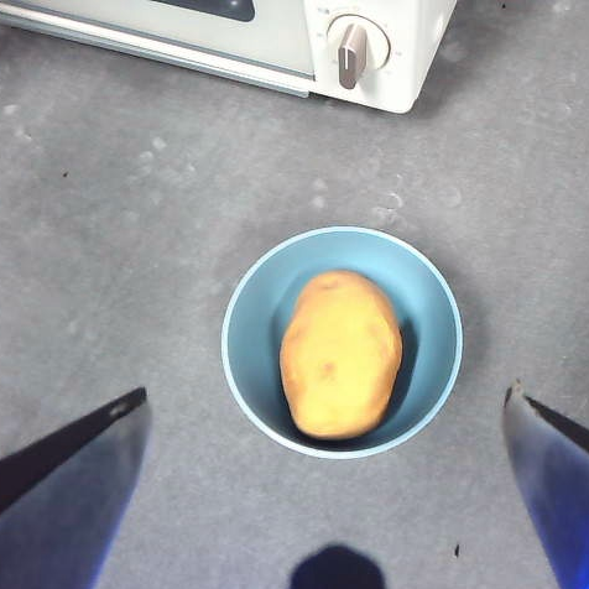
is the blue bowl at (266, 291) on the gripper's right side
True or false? False.
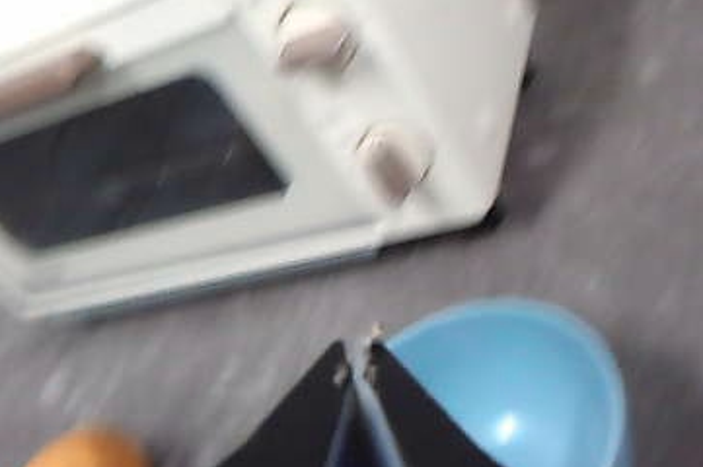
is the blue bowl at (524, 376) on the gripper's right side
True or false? True.
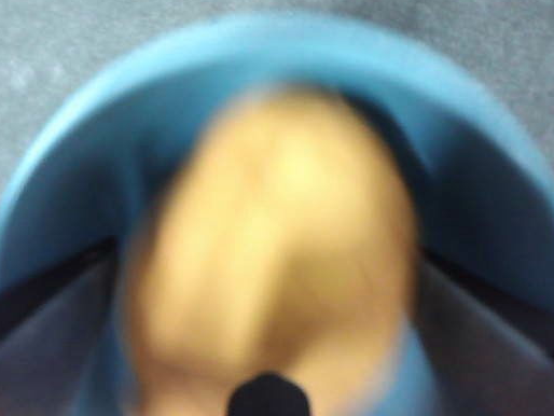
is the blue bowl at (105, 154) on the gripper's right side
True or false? False.
